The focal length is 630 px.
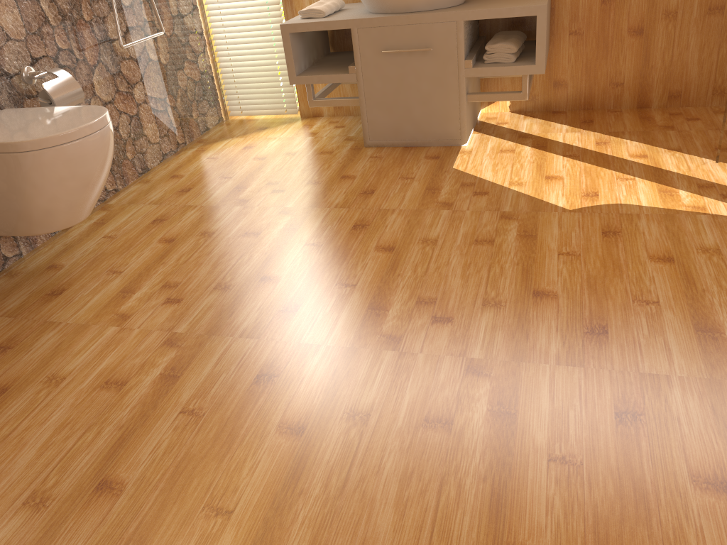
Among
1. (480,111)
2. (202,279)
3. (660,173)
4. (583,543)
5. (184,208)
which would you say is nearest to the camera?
(583,543)

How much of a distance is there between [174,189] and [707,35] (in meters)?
2.45

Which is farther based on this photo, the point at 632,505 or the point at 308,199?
the point at 308,199

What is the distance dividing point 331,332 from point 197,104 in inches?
82.9

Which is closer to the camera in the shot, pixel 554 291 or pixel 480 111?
pixel 554 291

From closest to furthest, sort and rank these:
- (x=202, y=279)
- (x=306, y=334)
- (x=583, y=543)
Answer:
1. (x=583, y=543)
2. (x=306, y=334)
3. (x=202, y=279)

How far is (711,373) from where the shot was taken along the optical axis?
1397 mm

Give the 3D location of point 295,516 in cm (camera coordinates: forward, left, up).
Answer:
(119, 13, -46)

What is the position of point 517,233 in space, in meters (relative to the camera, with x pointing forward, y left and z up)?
(2.06, -0.51, 0.13)

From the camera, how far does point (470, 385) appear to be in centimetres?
145

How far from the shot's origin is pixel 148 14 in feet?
9.57

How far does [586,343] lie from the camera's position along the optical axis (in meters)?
1.53

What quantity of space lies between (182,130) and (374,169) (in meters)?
1.13

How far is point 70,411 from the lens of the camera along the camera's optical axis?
1529 mm

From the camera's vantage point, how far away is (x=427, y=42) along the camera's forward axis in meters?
2.64

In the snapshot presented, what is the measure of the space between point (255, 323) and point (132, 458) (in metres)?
0.52

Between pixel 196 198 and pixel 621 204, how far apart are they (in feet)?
5.46

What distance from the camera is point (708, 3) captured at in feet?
8.92

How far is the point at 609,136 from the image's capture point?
2732 millimetres

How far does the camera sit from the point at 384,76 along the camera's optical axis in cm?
277

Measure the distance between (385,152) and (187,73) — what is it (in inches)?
45.9

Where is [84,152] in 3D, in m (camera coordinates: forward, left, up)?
(1.89, 0.83, 0.36)

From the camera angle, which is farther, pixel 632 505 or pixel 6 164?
pixel 6 164
